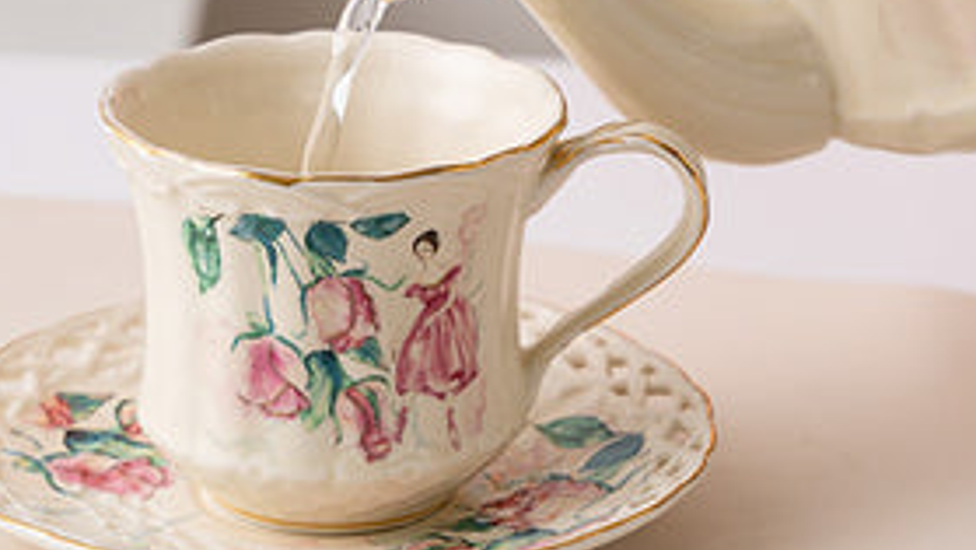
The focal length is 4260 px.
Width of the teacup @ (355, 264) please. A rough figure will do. 98 mm.
